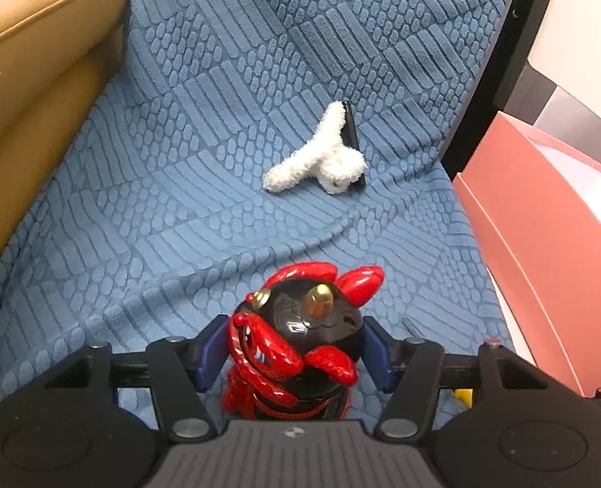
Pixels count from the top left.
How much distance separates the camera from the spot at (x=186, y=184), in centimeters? The camera is separated from the spot at (x=186, y=184) by 27.8 centimeters.
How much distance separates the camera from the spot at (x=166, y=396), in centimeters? The camera is separated from the spot at (x=166, y=396) by 7.0 centimeters.
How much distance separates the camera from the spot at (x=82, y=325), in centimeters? The camera is separated from the spot at (x=82, y=325) by 16.0 centimeters.
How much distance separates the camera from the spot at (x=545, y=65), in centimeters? The camera is separated from the spot at (x=545, y=65) by 28.9 centimeters.
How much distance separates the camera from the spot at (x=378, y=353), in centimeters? The camera is separated from the spot at (x=378, y=353) by 11.3 centimeters.
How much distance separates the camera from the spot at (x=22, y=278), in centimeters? The camera is separated from the spot at (x=22, y=278) by 16.4 centimeters.
